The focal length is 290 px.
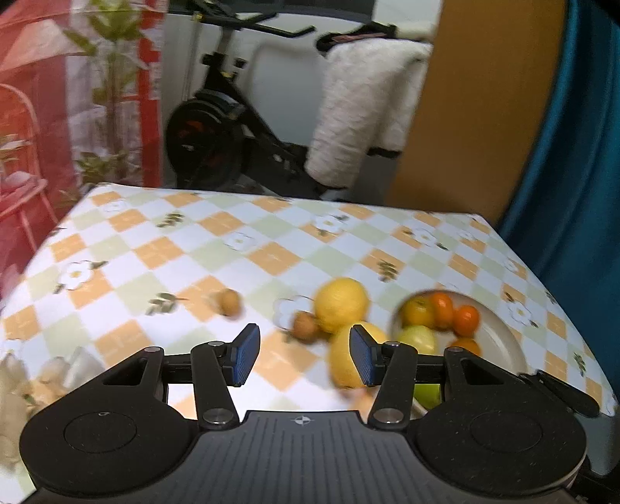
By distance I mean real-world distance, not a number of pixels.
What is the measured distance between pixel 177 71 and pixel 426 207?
137.2 centimetres

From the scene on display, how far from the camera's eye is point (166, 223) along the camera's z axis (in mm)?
408

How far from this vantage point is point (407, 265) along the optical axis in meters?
0.420

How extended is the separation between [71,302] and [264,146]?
0.801m

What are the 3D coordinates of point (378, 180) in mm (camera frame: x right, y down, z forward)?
(305, -333, 1119)

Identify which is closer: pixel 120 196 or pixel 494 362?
pixel 494 362

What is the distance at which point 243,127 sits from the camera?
1118 mm

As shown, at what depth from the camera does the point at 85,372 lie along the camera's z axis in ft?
0.642

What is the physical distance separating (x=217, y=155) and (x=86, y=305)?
1.064m

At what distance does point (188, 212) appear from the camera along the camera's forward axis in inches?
17.23

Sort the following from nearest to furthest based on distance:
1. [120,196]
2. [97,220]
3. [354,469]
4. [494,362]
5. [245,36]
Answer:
[354,469], [494,362], [97,220], [120,196], [245,36]

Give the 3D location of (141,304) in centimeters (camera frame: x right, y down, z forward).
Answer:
(-18.1, 4.6, 28.7)

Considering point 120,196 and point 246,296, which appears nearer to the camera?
point 246,296

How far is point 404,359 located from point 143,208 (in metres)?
0.469

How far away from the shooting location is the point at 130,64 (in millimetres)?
648

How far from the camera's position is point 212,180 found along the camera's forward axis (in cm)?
126.8

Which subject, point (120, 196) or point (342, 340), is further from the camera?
point (120, 196)

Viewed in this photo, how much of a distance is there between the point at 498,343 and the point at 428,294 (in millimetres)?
122

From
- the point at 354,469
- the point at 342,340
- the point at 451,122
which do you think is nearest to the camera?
the point at 354,469

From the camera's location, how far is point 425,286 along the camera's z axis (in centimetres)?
38.8

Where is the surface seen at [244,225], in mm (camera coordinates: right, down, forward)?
(-90, -58, 435)

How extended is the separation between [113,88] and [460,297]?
104.4 centimetres

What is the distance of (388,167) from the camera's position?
106.3 centimetres
